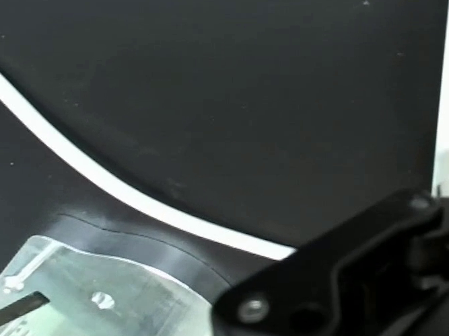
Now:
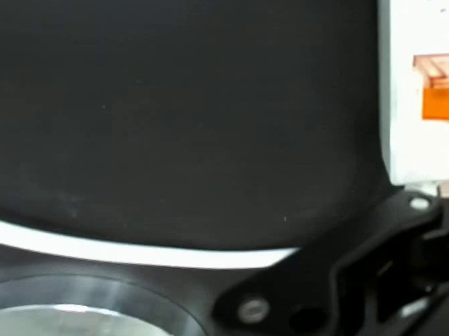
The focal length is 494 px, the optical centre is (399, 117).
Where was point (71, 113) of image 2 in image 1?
[193, 119]
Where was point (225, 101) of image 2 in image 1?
[312, 140]
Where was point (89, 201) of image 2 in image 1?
[190, 190]
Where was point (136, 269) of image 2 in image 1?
[213, 254]
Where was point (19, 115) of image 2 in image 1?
[156, 111]
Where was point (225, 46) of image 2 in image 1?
[322, 96]
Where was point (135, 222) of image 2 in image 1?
[220, 217]
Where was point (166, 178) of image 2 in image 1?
[252, 189]
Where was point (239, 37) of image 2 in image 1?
[335, 92]
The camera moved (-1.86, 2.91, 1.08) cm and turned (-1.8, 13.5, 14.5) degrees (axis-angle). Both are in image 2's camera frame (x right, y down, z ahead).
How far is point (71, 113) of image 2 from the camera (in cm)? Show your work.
Match in image 1: (193, 119)
Lens distortion: small
Corrected for the turn = (193, 119) rotated by (1.8, -13.5, -14.5) degrees = (47, 178)
Parallax in y = 178 - 113 = 65 px
Pixels from centre = 178 - 117 = 61 px
Depth = (focal length * move down - pixels from centre * move ahead) / parallax = (494 * 2.91 - 61 * 1.08) / 65 = (1437.54 - 65.88) / 65 = 1371.66 / 65 = 21.1 cm
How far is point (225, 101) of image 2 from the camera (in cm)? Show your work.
Match in image 1: (312, 140)
Lens distortion: small
Corrected for the turn = (312, 140) rotated by (1.8, -13.5, -14.5) degrees = (193, 164)
Parallax in y = 164 - 101 = 63 px
Pixels from centre = 164 - 117 = 47 px
Depth = (focal length * move down - pixels from centre * move ahead) / parallax = (494 * 2.91 - 47 * 1.08) / 63 = (1437.54 - 50.76) / 63 = 1386.78 / 63 = 22.0 cm
